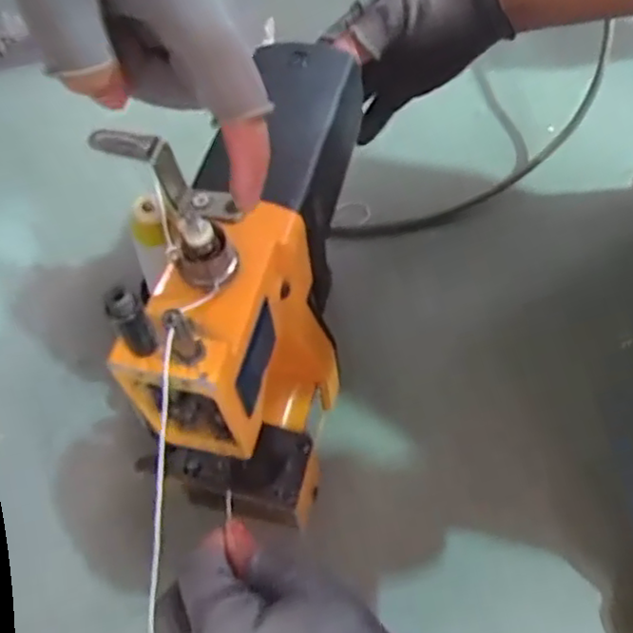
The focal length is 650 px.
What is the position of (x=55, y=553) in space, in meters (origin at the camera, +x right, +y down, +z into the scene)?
(-0.177, 0.161, 0.442)

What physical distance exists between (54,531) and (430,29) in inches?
16.23

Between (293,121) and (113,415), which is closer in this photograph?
(293,121)

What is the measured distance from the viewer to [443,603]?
0.48 m

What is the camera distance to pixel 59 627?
40.9 cm

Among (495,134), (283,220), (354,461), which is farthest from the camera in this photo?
(495,134)

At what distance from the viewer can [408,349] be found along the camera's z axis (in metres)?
0.50

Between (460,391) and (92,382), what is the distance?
274mm

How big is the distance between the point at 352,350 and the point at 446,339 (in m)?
0.07

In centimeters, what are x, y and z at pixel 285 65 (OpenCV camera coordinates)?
(-1.8, -14.4, 37.4)

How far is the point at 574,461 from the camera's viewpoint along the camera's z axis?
18.27 inches

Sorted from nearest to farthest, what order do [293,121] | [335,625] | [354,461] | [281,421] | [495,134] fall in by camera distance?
[335,625]
[293,121]
[281,421]
[354,461]
[495,134]

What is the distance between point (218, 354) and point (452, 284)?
30.4cm

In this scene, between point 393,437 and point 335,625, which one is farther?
point 393,437

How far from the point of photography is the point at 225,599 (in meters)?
0.26

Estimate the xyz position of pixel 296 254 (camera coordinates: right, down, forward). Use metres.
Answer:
(-0.010, -0.030, 0.317)

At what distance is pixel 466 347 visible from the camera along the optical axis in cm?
50.3

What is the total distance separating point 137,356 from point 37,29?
12.2cm

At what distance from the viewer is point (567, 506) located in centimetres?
44.9

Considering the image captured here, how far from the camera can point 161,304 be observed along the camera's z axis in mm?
288

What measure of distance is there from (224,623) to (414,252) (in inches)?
13.83

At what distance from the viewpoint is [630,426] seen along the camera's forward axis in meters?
0.47

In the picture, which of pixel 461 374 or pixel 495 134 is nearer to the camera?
pixel 461 374
